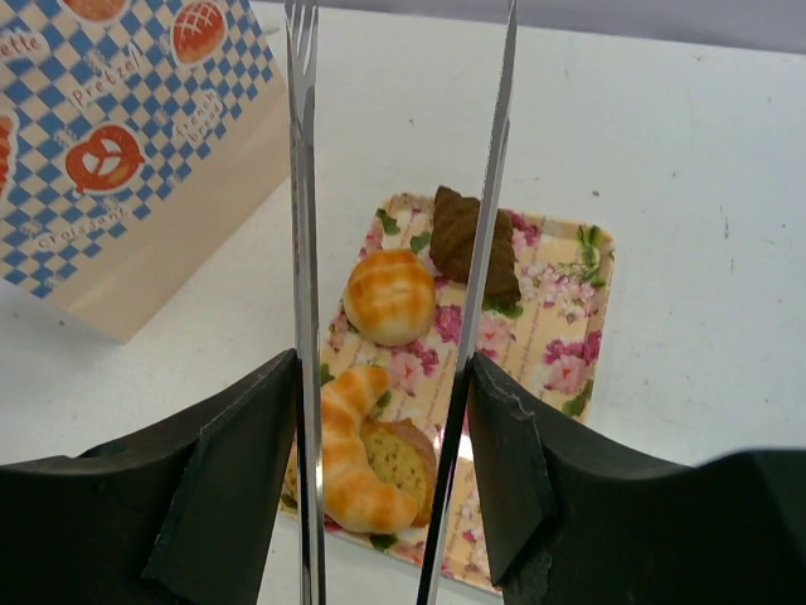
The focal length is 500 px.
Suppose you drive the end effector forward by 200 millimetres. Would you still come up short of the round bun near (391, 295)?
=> No.
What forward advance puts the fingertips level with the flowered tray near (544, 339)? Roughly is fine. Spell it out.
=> One hundred fifty-one millimetres.
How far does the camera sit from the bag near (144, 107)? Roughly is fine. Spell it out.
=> Three hundred forty millimetres.
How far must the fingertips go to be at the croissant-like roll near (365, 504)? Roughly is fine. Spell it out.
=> One hundred ninety-five millimetres.
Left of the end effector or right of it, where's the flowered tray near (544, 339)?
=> Right.
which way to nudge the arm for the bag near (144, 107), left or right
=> Left.
